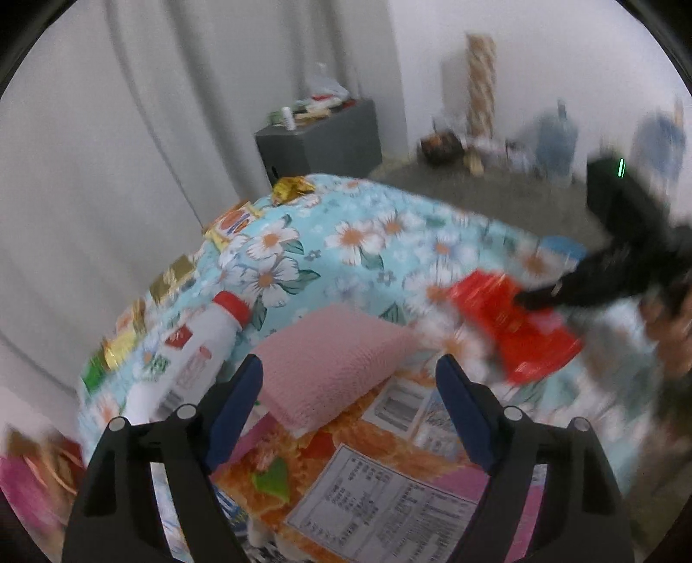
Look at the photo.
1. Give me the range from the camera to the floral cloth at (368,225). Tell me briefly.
304mm, roughly.
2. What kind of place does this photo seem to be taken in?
Indoors, in a room
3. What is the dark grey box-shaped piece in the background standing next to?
It is standing next to the pale wall and curtain.
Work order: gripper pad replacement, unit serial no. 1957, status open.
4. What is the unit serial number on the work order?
The unit serial number is 1957.
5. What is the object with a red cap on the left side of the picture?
A white bottle
